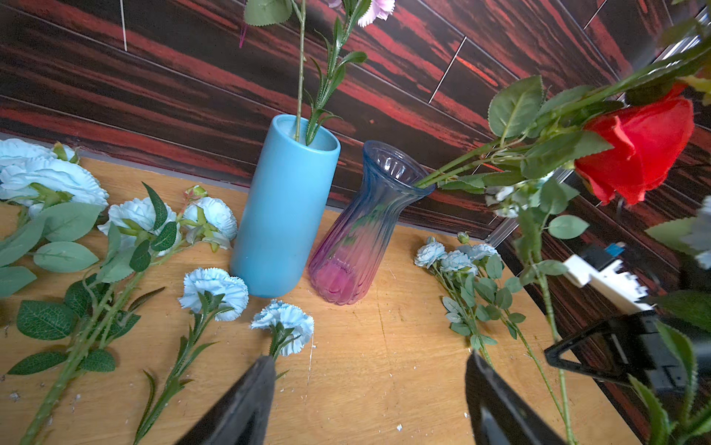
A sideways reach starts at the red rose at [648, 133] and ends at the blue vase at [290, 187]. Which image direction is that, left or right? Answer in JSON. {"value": "left"}
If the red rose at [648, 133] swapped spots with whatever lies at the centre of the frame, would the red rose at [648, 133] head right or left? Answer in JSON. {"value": "left"}
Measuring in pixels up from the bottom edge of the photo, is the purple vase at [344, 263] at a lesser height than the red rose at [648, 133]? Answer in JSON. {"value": "yes"}
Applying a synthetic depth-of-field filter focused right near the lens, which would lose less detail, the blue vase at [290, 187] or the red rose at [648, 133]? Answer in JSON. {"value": "the red rose"}
